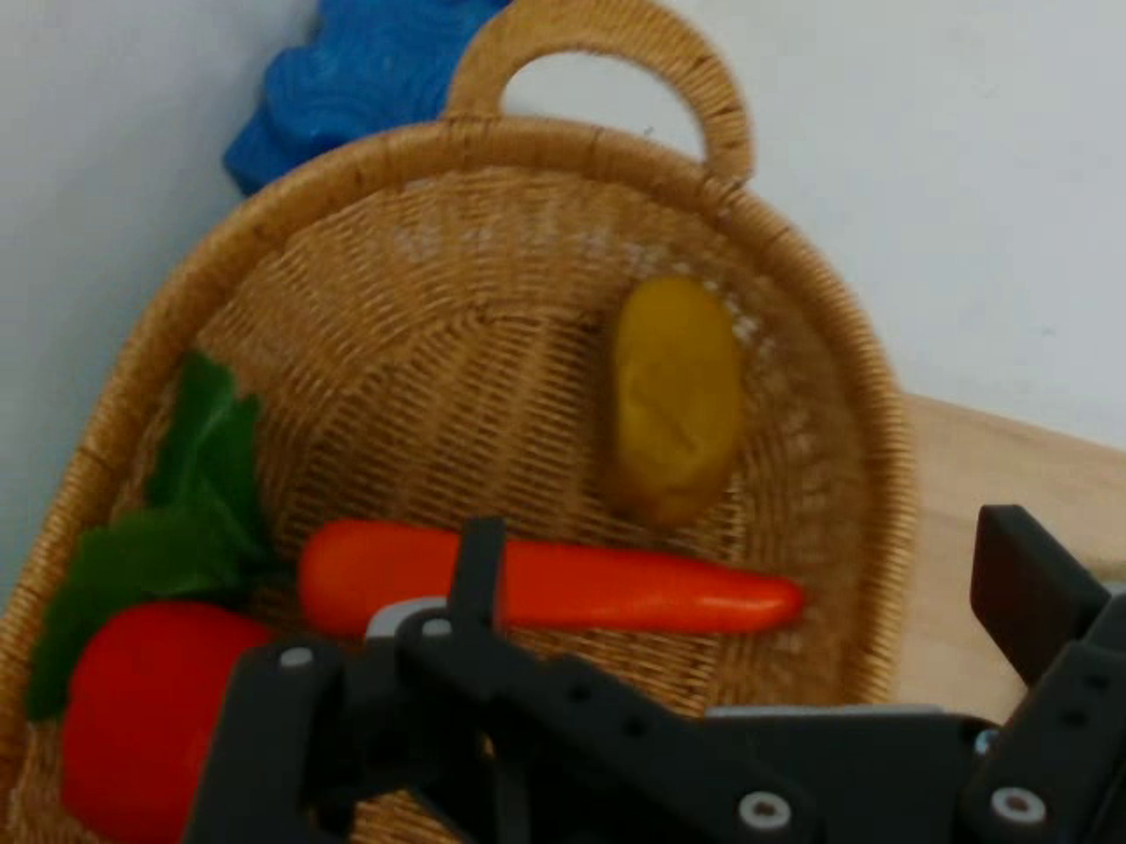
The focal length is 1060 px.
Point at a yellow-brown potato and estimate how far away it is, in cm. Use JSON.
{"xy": [674, 378], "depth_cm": 36.0}
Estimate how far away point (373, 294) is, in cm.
42.2
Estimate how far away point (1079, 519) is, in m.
0.396
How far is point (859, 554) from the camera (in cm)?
34.2
